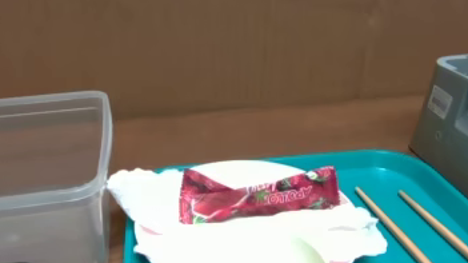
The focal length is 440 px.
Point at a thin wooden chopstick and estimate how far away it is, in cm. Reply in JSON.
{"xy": [395, 230], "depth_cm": 36.2}
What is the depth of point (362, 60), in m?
0.610
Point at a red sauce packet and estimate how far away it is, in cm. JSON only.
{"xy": [212, 202], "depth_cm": 37.1}
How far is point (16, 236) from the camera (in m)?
0.288
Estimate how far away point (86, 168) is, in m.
0.458
